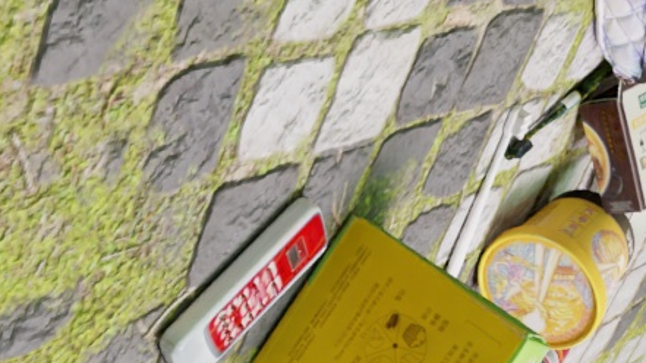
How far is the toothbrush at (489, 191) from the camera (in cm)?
109.5
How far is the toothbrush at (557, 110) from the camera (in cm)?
112.2
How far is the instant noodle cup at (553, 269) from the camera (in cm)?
121.1
